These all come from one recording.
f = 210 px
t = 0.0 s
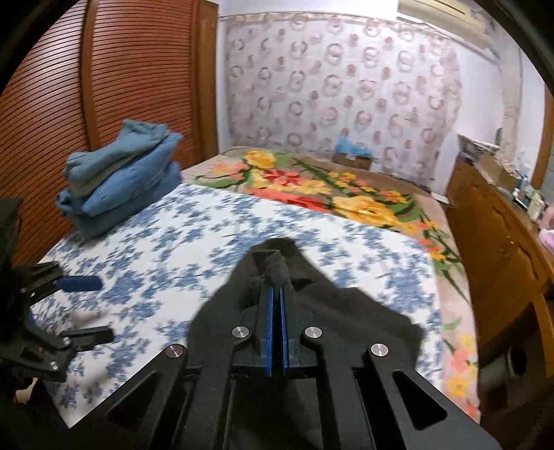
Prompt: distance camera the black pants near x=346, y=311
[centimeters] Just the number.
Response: 20

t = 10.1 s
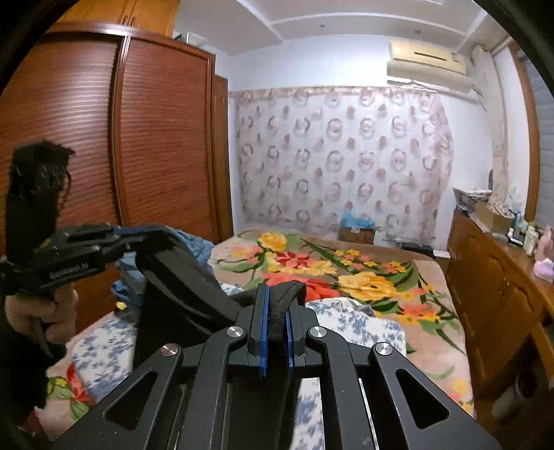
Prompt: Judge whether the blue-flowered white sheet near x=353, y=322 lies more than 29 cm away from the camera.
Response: Yes.

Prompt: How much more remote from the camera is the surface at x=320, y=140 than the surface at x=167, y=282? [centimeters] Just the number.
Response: 171

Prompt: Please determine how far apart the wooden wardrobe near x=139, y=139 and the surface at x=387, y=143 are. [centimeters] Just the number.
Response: 190

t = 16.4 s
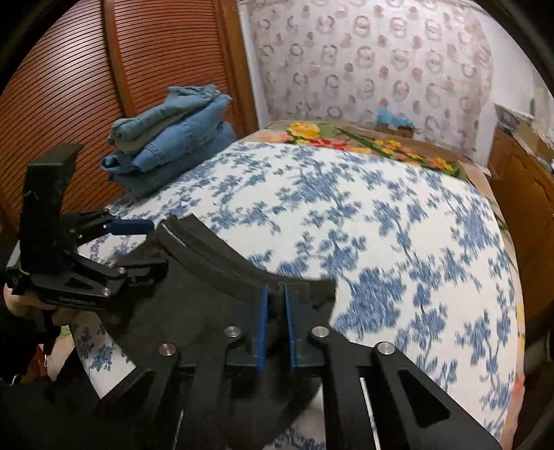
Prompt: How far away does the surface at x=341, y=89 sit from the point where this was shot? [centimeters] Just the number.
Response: 152

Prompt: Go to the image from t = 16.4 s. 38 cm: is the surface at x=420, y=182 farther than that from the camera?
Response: No.

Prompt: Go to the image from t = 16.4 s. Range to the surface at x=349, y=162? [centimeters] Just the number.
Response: 31

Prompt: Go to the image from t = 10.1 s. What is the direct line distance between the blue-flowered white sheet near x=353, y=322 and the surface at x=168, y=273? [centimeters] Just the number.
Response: 43

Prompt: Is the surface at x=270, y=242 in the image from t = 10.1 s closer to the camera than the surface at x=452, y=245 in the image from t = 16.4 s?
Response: No.

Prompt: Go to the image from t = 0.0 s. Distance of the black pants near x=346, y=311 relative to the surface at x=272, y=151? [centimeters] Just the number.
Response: 131

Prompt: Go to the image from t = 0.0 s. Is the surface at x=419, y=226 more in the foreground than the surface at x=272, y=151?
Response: Yes.

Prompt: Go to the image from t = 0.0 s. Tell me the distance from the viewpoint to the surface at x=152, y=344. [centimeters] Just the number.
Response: 18

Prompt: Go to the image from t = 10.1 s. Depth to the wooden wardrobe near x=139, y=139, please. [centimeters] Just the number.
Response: 81

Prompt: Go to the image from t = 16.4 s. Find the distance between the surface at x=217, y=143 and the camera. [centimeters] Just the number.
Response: 40

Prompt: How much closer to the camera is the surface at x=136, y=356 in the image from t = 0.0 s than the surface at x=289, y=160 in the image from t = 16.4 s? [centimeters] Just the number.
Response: 17

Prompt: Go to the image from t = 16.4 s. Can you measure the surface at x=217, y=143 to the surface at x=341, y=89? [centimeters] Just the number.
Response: 174

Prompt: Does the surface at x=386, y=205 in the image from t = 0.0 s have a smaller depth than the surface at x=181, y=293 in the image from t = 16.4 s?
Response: No.

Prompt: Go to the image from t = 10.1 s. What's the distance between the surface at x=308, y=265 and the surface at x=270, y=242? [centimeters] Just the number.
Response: 35

